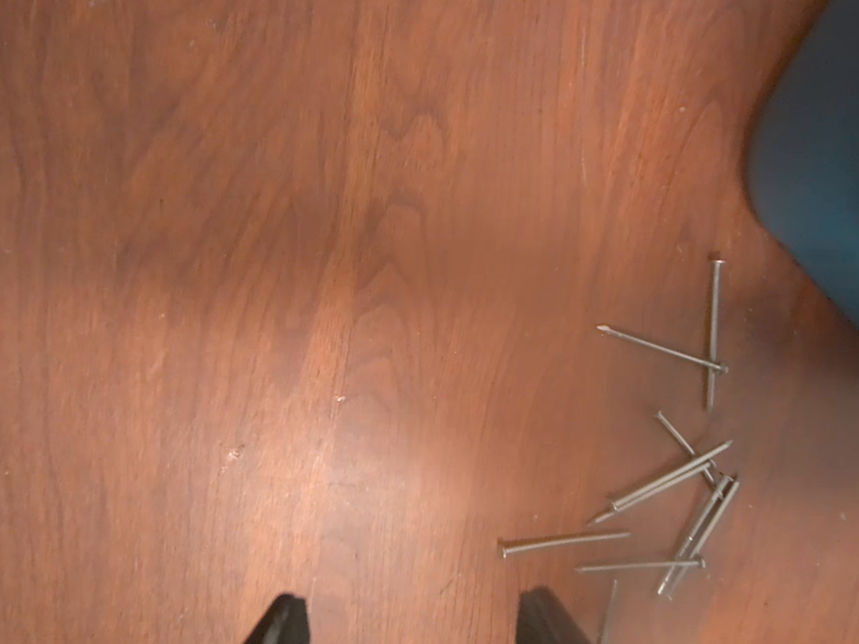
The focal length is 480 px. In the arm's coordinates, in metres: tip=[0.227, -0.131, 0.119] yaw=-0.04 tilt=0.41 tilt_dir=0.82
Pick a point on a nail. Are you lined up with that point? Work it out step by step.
Nail: pixel (717, 367)
Going straight down, the gripper lands at: (350, 412)
Offset right in the image ≈ 0.185 m
Offset up in the image ≈ 0.006 m
Image right, in the arm's axes = (cos(yaw), sin(yaw)) = (cos(-0.04), sin(-0.04)) = (0.999, -0.040)
Image up, in the arm's axes = (-sin(yaw), cos(yaw)) = (0.040, 0.999)
Move = offset right × image right + offset up × image up = 0.185 × (0.999, -0.040) + 0.006 × (0.040, 0.999) = (0.185, -0.001) m
New position = tip + move = (0.227, -0.131) + (0.185, -0.001) = (0.412, -0.132) m
Distance to move = √(0.185² + (-0.001)²) = 0.185 m
Lined up (within 0.02 m)? 0.185 ≥ 0.02, so no
